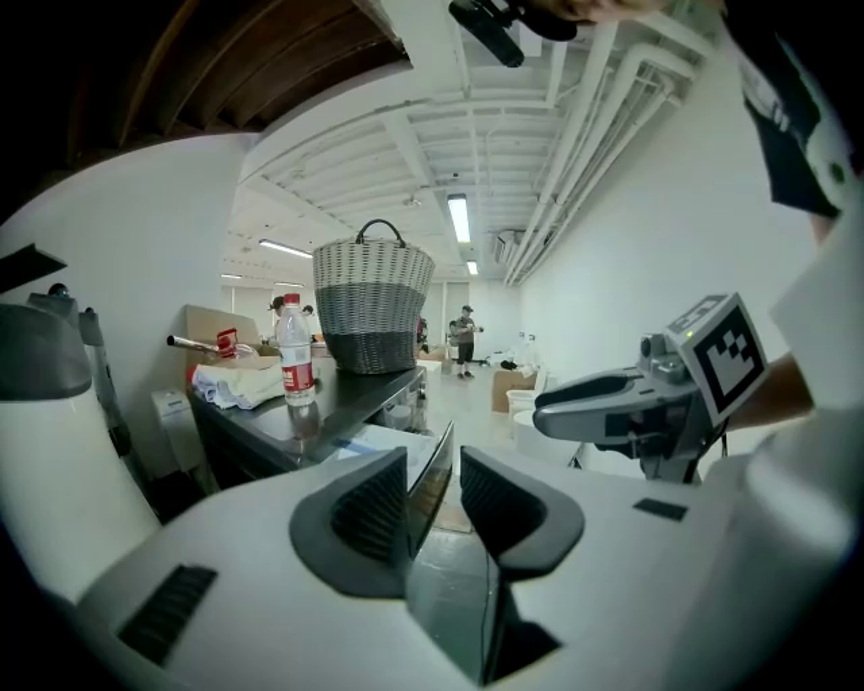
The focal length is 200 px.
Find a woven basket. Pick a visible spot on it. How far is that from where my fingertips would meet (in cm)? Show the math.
Where the fingertips would meet: pixel (444, 440), depth ≈ 11.0 cm
Woven basket: pixel (370, 284), depth ≈ 56.7 cm
Ahead = object depth - fingertip depth = 56.7 - 11.0 = 45.7 cm
Right of the fingertips ≈ -18.4 cm
Down from the fingertips ≈ -23.7 cm
Distance = sqrt(ahead^2 + right^2 + down^2) = sqrt(45.7^2 + (-18.4)^2 + (-23.7)^2) = 54.7 cm
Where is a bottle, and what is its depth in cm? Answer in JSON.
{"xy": [292, 329], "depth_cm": 34.8}
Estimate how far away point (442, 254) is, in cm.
402.8
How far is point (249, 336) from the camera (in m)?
1.210
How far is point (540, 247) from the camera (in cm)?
282.6
